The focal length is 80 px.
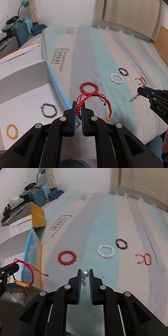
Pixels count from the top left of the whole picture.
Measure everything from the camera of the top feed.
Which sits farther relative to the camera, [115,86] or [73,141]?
[115,86]

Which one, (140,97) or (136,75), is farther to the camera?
(136,75)

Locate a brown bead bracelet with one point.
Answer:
(49, 110)

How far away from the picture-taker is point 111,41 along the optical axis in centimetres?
72.8

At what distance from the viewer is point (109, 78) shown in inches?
15.01

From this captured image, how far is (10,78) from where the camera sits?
188mm

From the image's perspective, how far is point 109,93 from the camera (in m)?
0.327

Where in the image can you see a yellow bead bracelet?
[12, 131]

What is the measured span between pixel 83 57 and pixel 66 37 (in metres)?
0.400

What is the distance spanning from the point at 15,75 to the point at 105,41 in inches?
30.62

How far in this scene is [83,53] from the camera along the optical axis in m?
0.507

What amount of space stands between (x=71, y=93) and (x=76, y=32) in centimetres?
78.8

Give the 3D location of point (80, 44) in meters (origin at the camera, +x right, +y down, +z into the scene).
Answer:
(-0.028, -0.328, 0.602)

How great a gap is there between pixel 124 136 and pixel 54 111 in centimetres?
25.2

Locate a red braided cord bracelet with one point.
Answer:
[104, 100]

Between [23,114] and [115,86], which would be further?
[115,86]

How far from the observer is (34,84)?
280 millimetres

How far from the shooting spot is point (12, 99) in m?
0.240

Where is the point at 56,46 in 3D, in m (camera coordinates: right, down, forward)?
(-0.213, -0.295, 0.551)

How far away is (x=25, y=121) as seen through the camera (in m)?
0.206

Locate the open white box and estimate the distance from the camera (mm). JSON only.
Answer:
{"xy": [14, 80], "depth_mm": 206}
